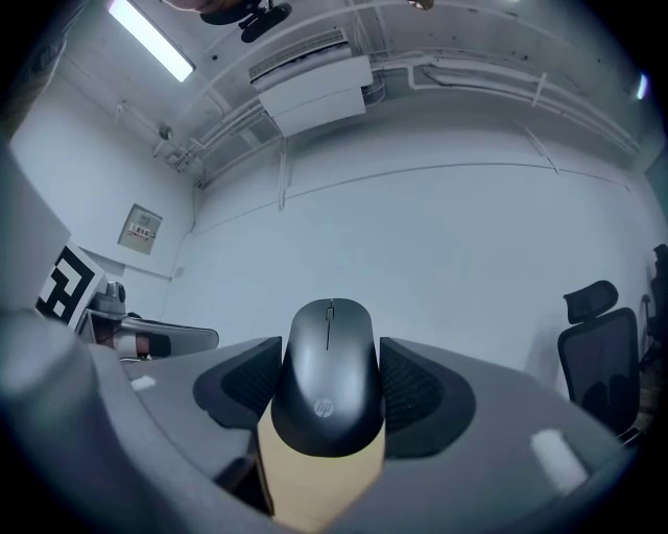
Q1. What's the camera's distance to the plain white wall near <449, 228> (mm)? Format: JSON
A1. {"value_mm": 832}

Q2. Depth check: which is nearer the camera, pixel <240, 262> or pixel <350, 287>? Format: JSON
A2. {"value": "pixel <350, 287>"}

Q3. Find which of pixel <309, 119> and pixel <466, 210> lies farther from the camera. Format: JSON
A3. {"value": "pixel <309, 119>"}

